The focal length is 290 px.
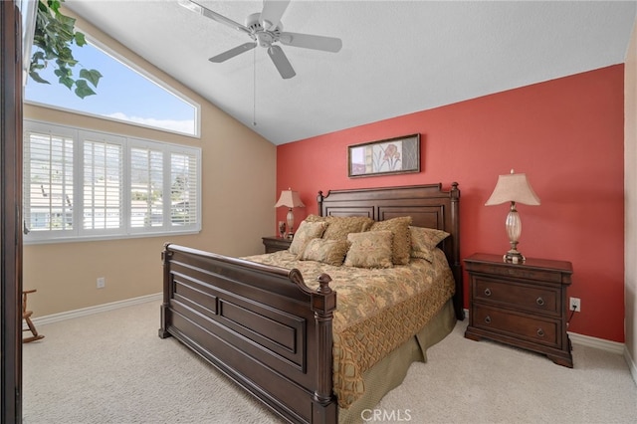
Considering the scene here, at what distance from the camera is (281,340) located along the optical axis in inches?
67.7

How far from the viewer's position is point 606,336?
256 centimetres

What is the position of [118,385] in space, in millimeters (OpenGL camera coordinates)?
(-1436, -1250, -2102)

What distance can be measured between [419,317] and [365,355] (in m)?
0.88

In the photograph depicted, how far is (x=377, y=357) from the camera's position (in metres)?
1.88

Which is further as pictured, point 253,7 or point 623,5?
point 253,7

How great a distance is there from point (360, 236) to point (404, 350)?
1088 millimetres

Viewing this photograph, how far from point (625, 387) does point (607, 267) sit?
979mm

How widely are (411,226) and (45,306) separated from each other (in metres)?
4.20

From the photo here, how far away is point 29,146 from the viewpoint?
10.1 ft

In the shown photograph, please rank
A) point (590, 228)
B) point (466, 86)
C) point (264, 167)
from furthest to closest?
point (264, 167), point (466, 86), point (590, 228)

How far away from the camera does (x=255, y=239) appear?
5.15 metres

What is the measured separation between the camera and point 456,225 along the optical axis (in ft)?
10.7

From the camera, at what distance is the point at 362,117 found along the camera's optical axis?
403 centimetres

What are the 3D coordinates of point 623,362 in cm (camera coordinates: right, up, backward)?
(245, -121, -235)

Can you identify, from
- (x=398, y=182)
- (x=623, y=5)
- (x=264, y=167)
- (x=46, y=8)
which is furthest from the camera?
(x=264, y=167)

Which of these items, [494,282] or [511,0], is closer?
[511,0]

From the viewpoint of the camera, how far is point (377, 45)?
9.18ft

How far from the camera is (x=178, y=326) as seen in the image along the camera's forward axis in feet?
8.93

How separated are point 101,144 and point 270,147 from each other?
2.57m

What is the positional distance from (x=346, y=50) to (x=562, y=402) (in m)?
3.30

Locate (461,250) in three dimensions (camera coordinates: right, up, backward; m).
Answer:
(1.62, -0.44, -3.32)
